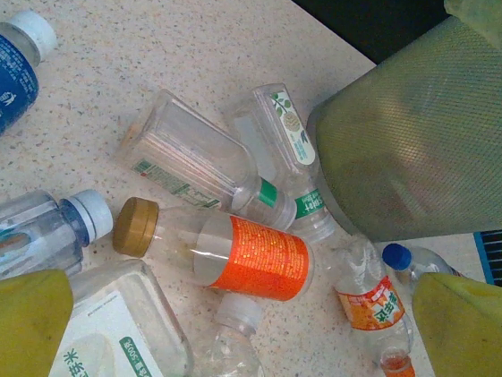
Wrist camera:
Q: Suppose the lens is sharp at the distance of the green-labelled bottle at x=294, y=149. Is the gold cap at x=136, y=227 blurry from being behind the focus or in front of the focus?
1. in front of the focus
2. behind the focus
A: 1
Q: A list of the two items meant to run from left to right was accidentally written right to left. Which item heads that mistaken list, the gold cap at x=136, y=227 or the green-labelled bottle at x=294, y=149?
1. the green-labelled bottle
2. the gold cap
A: 1
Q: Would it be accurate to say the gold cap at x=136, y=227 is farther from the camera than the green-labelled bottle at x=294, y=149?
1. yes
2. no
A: 2
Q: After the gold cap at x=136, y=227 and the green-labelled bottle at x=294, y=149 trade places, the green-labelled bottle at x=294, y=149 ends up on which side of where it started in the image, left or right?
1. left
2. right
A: 1
